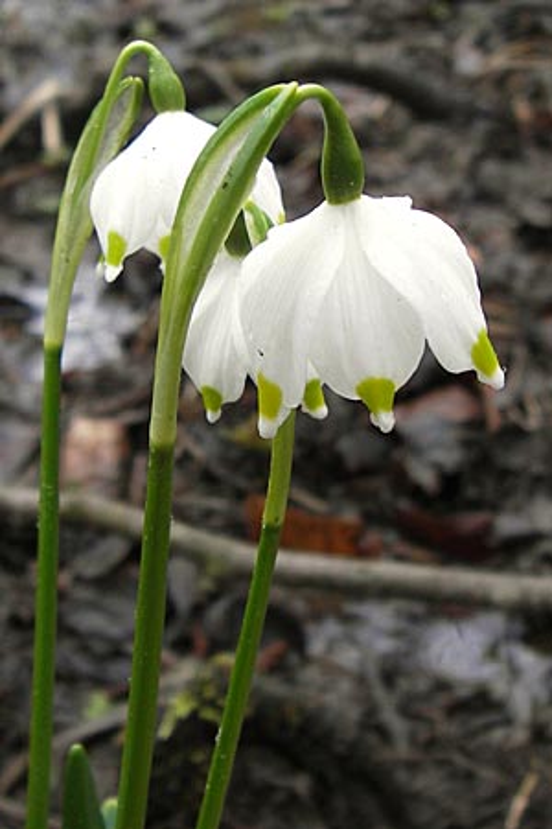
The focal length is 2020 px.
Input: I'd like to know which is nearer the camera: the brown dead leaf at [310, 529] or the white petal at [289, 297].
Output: Comparing the brown dead leaf at [310, 529] and the white petal at [289, 297], the smaller distance from the camera belongs to the white petal.
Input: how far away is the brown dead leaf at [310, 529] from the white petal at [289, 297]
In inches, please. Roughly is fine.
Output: The distance separating the white petal at [289, 297] and the brown dead leaf at [310, 529] is roughly 7 inches.
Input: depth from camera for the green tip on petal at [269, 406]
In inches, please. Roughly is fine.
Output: The range from the camera to the green tip on petal at [269, 406] is 8 inches.
